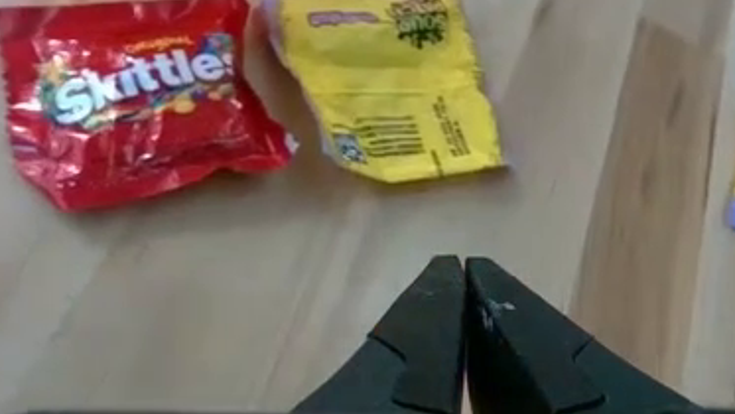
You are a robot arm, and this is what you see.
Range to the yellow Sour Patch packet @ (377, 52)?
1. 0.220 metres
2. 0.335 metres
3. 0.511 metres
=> 1
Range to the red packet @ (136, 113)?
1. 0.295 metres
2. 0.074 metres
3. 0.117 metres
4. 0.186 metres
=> 4
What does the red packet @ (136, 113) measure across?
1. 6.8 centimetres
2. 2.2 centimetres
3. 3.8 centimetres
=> 1
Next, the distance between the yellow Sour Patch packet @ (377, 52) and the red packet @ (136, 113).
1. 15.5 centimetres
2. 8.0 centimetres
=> 2
